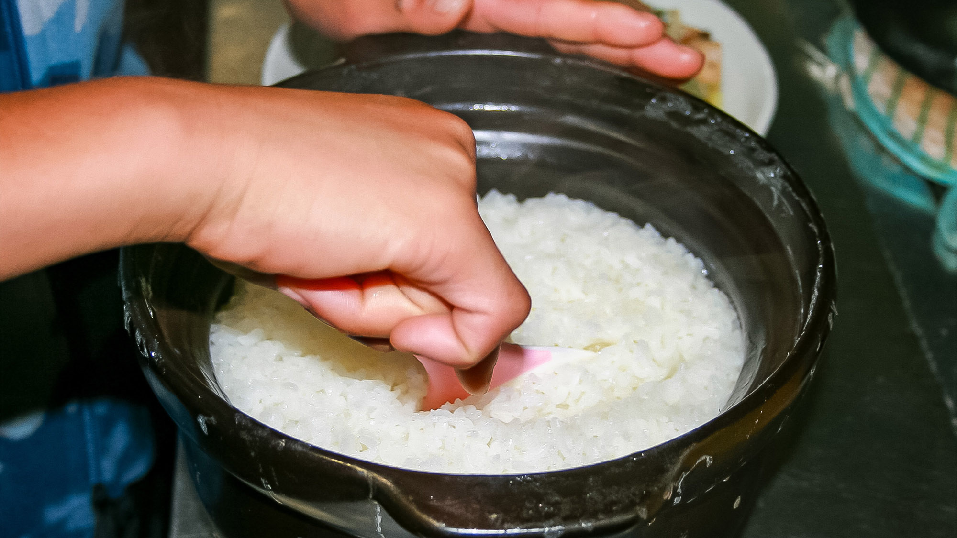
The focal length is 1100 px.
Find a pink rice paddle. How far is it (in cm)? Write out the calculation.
Pixel: (499, 374)
Edge pixels: (428, 388), (591, 351)
Size in pixels = sqrt((591 - 428)^2 + (388 - 351)^2) = 167 px
Physical size: about 6.0 cm
Depth = focal length * physical size / size in pixels = 1100 * 6.0 / 167 = 39.5 cm
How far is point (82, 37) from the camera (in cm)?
45.0
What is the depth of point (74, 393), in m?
0.479
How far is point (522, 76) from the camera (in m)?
0.462
